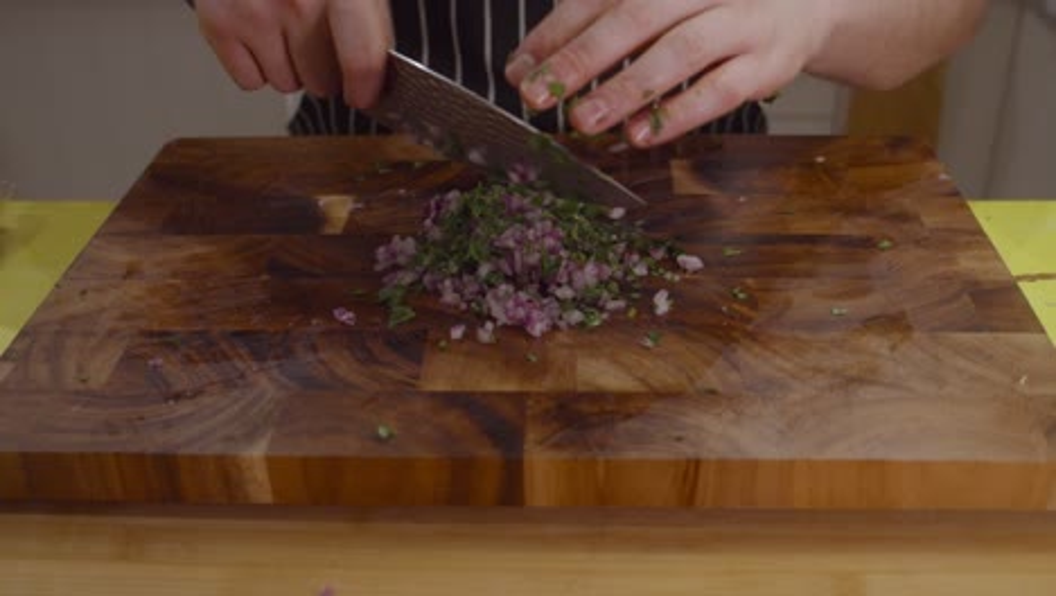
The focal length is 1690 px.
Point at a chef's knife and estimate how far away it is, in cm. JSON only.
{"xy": [484, 134], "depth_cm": 97.7}
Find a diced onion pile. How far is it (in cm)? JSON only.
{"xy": [526, 263], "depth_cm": 94.2}
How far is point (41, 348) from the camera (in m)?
0.902
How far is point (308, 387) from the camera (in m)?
0.866
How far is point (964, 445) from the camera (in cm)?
82.0
